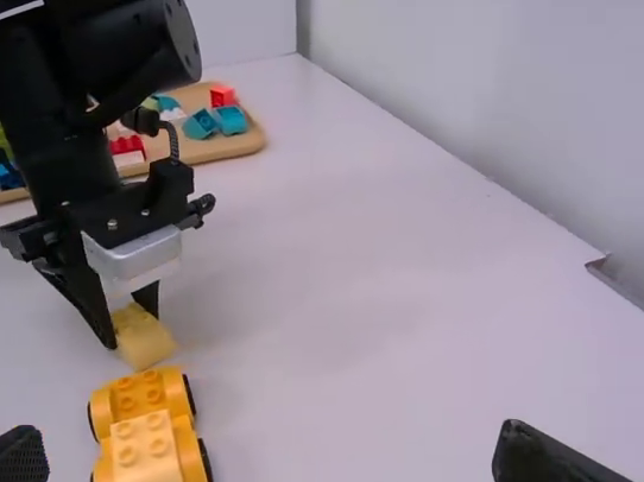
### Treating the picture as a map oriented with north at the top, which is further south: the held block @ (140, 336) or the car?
the car

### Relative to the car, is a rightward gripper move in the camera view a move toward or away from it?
away from

